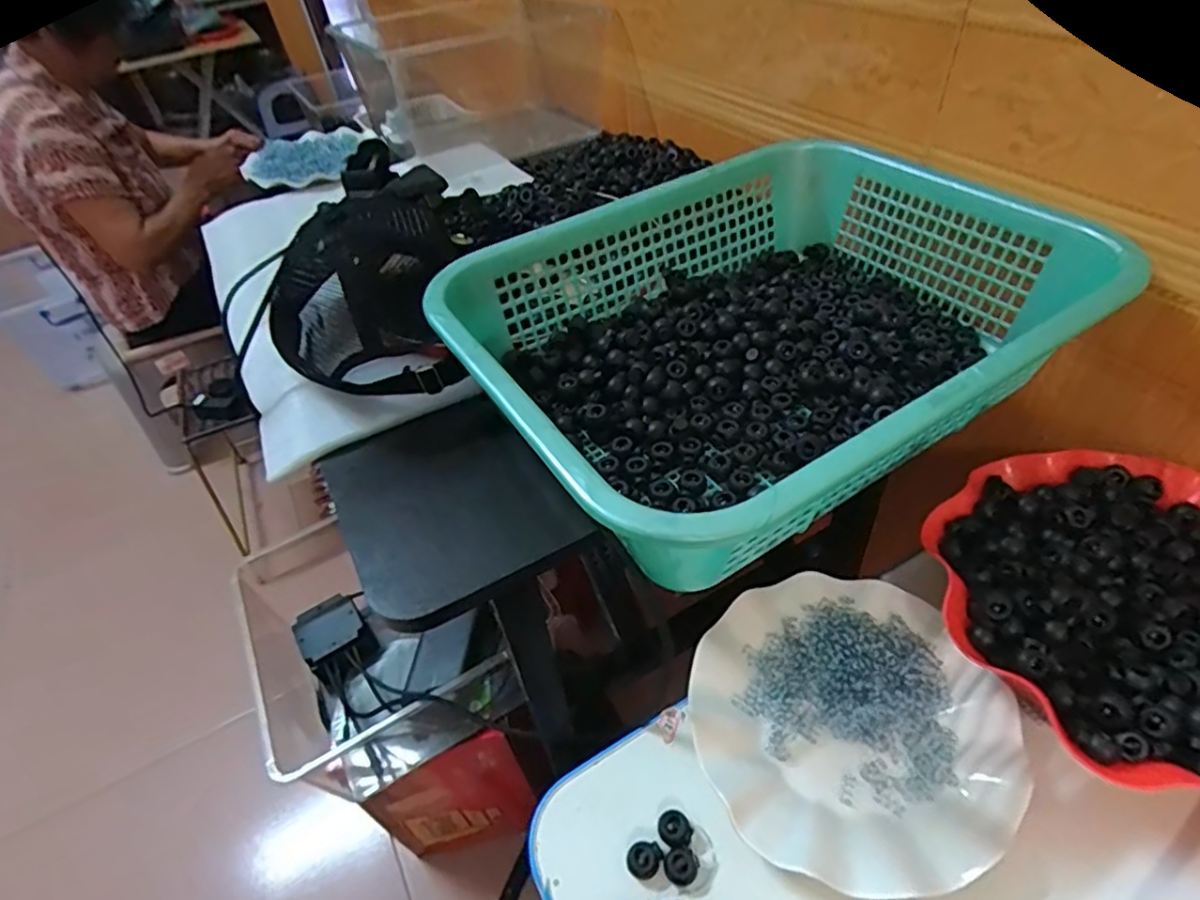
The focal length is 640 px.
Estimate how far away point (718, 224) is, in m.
0.387
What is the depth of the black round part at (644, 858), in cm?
35.0
